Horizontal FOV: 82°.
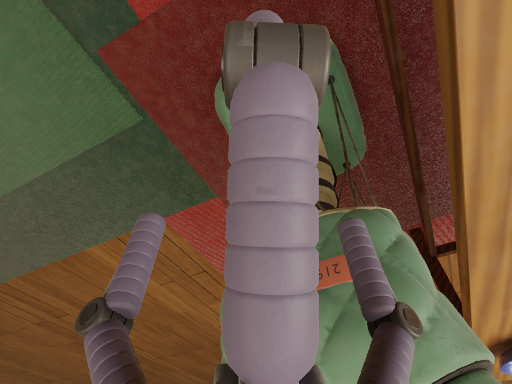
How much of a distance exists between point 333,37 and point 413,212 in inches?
39.89

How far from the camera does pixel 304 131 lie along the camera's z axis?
0.134 ft

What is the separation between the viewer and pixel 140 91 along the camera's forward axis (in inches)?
43.08

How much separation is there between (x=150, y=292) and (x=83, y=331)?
88.15 inches

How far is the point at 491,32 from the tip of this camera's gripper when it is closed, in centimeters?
35.1

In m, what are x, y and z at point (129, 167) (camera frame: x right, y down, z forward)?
(-0.573, -0.111, 1.338)

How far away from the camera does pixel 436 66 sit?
3.413 feet

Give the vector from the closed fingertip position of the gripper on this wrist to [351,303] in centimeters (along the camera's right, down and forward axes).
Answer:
(12.7, 15.4, 26.1)

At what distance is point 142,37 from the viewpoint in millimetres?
971

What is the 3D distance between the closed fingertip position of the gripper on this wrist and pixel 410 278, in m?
0.352

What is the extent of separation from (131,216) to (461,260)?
1.433 metres

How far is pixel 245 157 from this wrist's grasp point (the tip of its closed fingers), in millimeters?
90

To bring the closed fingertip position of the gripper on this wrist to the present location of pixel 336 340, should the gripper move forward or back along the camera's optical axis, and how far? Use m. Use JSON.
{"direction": "forward", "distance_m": 0.243}

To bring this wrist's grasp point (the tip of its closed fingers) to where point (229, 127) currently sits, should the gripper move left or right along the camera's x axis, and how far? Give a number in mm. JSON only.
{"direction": "left", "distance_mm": 90}

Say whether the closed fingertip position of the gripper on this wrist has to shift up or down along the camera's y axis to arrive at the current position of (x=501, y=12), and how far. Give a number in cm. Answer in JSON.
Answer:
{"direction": "up", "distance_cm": 17.7}

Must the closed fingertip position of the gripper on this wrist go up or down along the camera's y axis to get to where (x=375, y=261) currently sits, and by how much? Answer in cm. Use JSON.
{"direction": "down", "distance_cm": 3.7}

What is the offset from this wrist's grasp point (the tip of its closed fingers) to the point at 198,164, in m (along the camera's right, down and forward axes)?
(-0.257, -0.117, 1.192)

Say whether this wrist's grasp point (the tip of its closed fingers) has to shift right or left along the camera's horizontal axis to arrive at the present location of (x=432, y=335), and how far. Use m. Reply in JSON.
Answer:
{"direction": "right", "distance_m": 0.210}

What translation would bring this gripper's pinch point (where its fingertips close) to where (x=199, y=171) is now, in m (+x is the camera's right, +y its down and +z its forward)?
(-0.258, -0.087, 1.219)

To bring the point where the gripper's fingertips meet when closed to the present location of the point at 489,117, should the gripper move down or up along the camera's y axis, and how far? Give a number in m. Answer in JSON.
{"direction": "up", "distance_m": 0.090}
